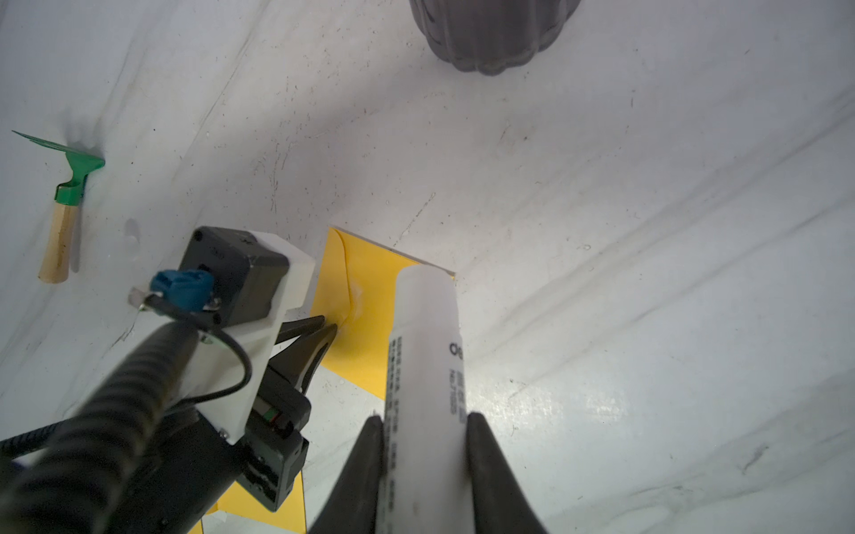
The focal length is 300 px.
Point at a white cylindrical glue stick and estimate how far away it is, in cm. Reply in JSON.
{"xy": [425, 483], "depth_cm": 6.8}
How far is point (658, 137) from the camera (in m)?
0.177
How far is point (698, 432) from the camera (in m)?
0.180
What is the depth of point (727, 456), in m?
0.176
